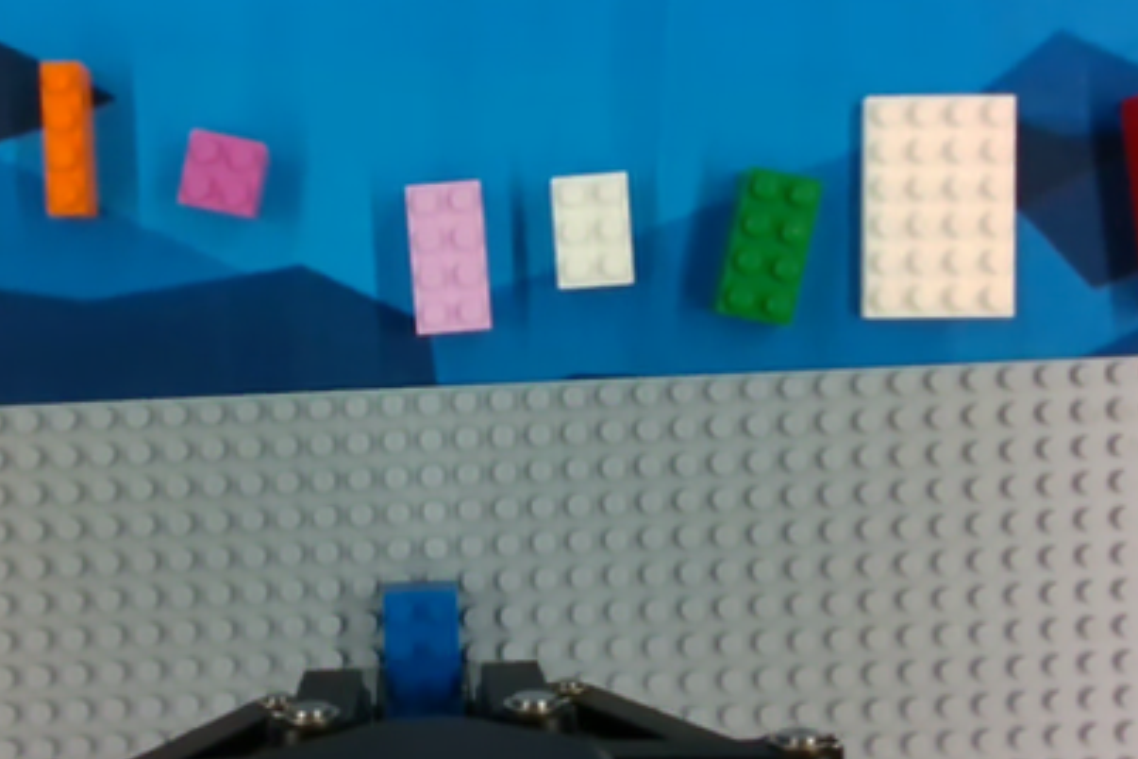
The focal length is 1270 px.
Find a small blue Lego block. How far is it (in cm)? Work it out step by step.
Pixel: (423, 632)
Edges: (379, 651), (461, 647)
Size in the image = √((461 − 379)² + (651 − 647)²) = 82 px
Physical size ≈ 1.7 cm
Distance = focal length × physical size ÷ size in the image = 1270 × 1.7 ÷ 82 = 26.3 cm
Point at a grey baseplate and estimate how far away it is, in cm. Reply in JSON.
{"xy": [935, 587], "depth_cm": 28.5}
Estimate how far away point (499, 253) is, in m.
0.284
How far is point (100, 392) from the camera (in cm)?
28.4
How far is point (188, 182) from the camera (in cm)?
27.2
